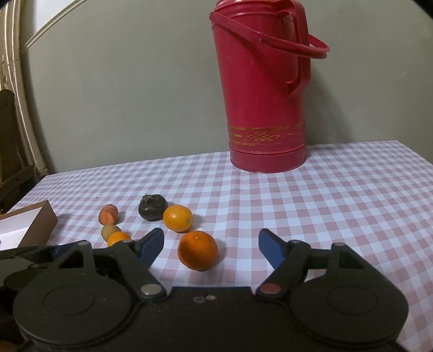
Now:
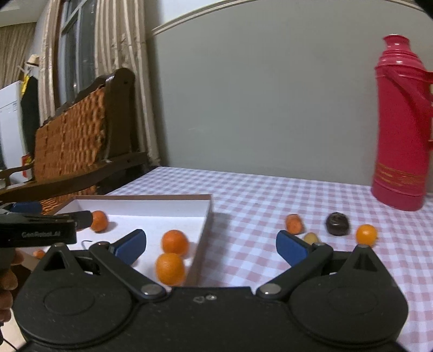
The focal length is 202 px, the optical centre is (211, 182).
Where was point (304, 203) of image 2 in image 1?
[139, 187]
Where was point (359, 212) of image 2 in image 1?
[198, 186]
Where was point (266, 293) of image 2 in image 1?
on the gripper
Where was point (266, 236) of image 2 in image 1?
[86, 231]
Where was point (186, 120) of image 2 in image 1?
[56, 125]
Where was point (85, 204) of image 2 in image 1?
out of view
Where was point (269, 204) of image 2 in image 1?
[107, 195]
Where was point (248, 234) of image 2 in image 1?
[74, 232]
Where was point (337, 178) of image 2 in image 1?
[197, 149]
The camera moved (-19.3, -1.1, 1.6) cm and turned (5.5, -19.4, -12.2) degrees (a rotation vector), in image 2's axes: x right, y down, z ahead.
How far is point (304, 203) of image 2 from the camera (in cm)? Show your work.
In image 1: (139, 187)
Lens distortion: too large to triangulate
Depth by eye ≈ 37.1 cm
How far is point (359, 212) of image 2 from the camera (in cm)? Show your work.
In image 1: (198, 186)
Lens distortion: too large to triangulate
Depth by eye ≈ 30.4 cm
